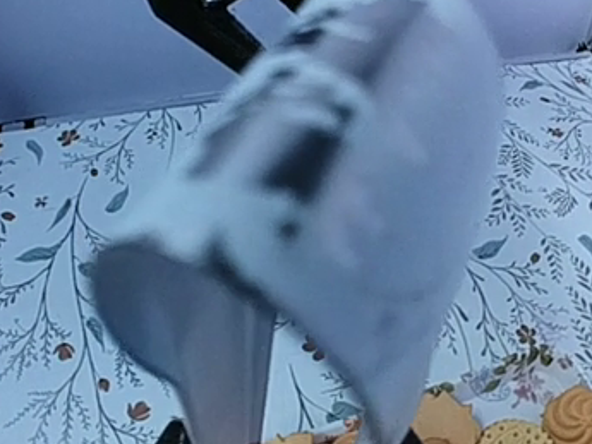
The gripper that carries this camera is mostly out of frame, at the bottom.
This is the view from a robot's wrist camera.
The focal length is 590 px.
From where this photo was taken, how far away is the golden cookie @ 579,419? Tell me briefly.
=> 24.9 centimeters or so.
How should I move — left/right, up/down — so the gripper aims at the golden cookie @ 579,419? Tell me briefly.
=> 15.2 centimeters to the right and 14.7 centimeters down, roughly.
